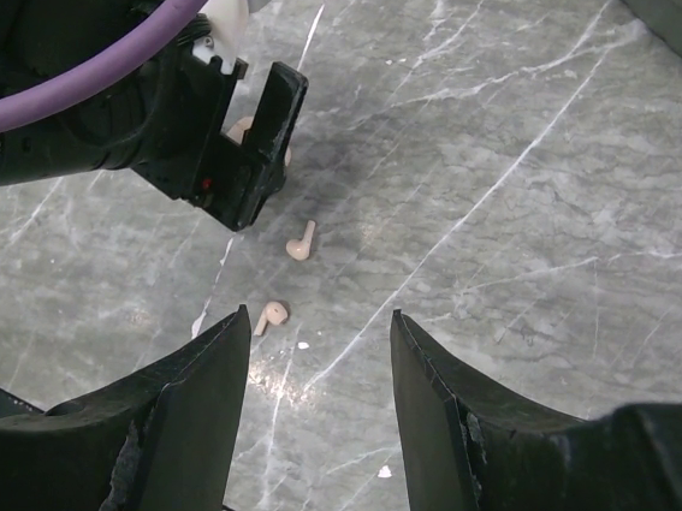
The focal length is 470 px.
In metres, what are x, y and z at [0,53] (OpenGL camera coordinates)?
(-0.107, 0.064, -0.147)

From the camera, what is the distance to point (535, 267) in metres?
0.330

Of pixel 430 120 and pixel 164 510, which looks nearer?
pixel 164 510

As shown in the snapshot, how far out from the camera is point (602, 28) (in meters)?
0.343

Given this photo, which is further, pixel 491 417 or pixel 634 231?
pixel 634 231

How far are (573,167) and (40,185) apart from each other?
1.432ft

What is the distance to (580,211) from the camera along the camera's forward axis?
0.330 m

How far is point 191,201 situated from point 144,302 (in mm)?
143

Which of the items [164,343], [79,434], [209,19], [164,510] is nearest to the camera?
[79,434]

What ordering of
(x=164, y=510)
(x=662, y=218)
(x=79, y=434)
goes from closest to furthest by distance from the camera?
1. (x=79, y=434)
2. (x=164, y=510)
3. (x=662, y=218)

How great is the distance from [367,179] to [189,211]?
147 mm

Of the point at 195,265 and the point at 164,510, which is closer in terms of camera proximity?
the point at 164,510

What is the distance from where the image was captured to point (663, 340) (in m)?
0.310

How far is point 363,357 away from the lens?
0.343 metres

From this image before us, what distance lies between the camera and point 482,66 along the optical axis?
1.166 ft

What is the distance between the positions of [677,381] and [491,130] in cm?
20.9

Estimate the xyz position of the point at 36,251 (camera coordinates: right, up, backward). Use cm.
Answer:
(-26.5, 0.3, -40.5)

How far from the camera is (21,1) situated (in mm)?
139

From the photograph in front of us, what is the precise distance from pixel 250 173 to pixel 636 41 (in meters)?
0.289

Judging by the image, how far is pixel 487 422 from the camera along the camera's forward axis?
0.066 meters

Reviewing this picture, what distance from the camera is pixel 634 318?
0.315 m

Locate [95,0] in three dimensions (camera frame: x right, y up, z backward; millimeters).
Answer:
(-74, 77, -141)

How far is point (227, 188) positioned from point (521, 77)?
0.229 meters
